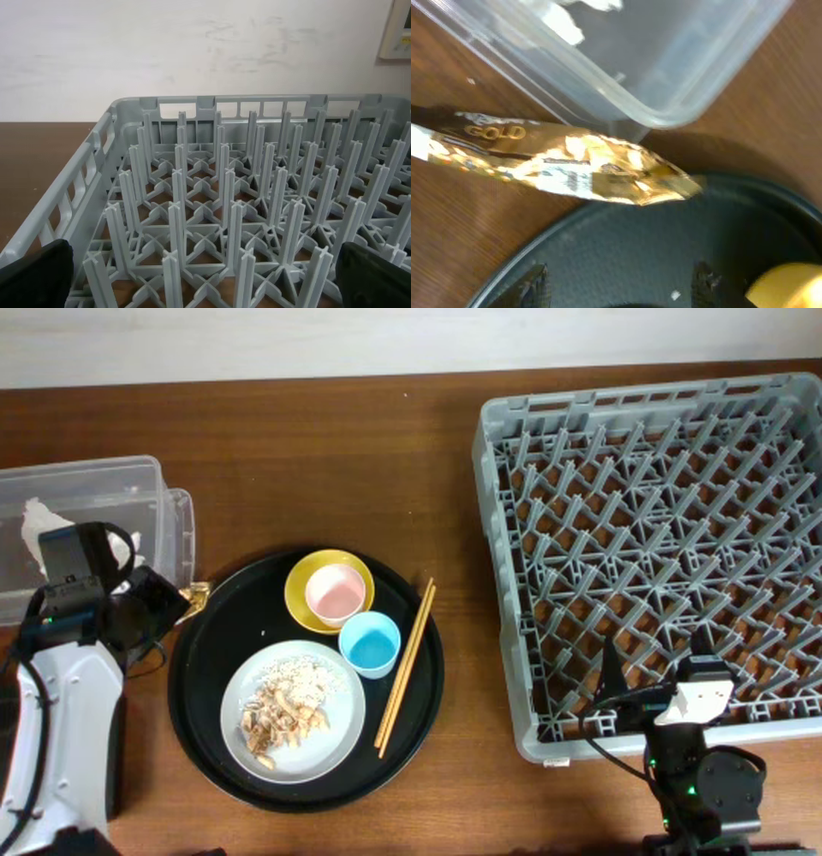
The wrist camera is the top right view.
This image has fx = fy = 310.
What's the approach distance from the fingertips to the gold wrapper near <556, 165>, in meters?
0.075 m.
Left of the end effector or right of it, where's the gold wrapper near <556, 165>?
Left.
